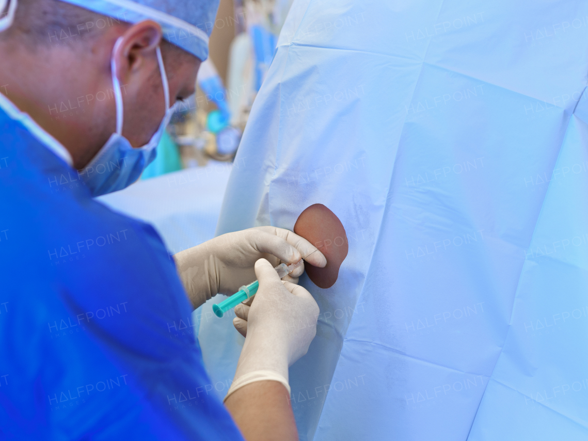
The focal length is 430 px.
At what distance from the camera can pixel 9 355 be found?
0.46 m

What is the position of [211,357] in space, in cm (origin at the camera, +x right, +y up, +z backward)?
(-22, -36, -115)

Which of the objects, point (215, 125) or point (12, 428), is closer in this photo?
point (12, 428)

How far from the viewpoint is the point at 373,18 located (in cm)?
79

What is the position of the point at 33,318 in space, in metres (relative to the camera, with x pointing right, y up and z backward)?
(-0.28, -0.11, -0.46)

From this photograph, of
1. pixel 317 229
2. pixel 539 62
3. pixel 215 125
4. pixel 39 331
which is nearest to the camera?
pixel 39 331

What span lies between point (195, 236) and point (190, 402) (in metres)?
1.00

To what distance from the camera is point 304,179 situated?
892 mm

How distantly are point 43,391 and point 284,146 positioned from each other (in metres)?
0.63

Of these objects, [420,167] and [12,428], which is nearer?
[12,428]

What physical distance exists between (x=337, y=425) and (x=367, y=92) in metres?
0.64

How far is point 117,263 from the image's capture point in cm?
50

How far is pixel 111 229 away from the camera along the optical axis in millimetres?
504

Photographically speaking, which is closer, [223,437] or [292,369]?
[223,437]

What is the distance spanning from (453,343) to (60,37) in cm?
76

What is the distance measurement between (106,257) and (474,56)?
2.12 ft

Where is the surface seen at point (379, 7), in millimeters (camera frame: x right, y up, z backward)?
(154, 384, -785)

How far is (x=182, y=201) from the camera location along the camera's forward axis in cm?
157

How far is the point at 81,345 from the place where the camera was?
47 centimetres

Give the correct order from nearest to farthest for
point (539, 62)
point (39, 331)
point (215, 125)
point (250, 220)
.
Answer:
point (39, 331) → point (539, 62) → point (250, 220) → point (215, 125)

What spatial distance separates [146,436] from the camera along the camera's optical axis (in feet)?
1.59

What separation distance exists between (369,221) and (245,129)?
42 centimetres

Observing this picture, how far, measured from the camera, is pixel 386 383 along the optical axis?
809mm
